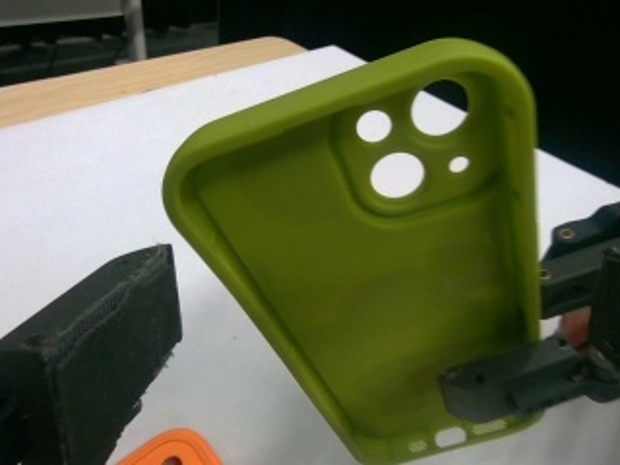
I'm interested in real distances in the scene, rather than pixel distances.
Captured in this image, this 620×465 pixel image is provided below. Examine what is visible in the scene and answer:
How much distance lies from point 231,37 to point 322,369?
5.187ft

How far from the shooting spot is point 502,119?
8.7cm

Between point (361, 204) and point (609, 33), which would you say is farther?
point (609, 33)

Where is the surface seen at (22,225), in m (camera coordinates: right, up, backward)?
(-0.166, 0.004, -0.259)

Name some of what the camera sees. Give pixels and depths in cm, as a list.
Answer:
- green phone case [372, 262]: 10.8 cm

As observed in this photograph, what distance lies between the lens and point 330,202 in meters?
0.10

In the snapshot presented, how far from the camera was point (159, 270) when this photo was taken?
0.08 meters

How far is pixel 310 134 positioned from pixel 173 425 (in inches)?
6.31

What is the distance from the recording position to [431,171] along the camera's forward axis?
9.7 centimetres

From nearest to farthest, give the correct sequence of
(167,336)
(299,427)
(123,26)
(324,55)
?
(167,336), (299,427), (324,55), (123,26)

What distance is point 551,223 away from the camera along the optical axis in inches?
13.63

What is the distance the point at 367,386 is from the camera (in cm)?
14.4

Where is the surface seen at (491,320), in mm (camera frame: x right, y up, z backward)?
(56, -27, -126)

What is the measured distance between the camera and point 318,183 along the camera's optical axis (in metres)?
0.09

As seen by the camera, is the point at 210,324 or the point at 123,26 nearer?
the point at 210,324

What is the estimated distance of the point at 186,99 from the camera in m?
0.39

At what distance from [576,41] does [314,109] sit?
83.8 centimetres

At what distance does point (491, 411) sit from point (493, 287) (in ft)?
0.13
